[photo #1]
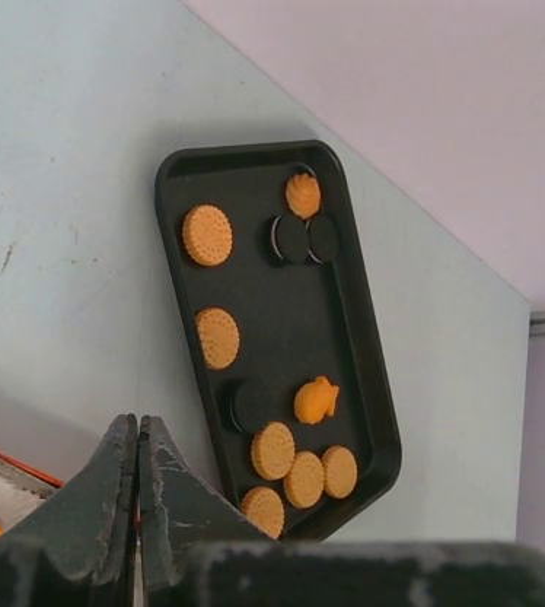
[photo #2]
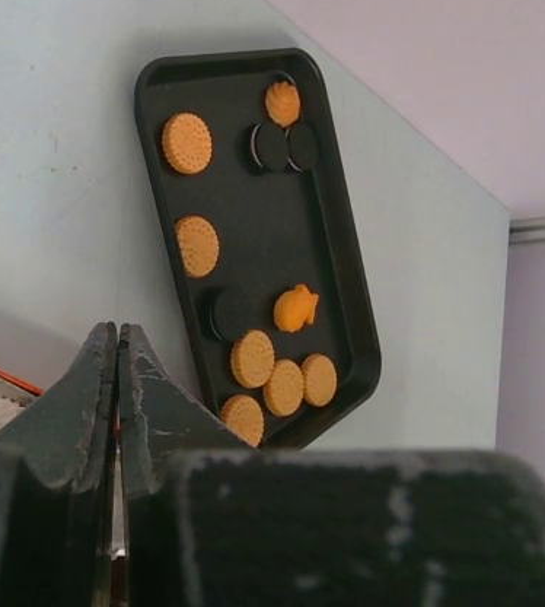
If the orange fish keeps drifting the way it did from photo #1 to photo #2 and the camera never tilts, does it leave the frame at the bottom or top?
top
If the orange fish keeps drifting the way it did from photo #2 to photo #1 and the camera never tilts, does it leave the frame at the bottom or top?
bottom
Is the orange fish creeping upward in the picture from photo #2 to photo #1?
no
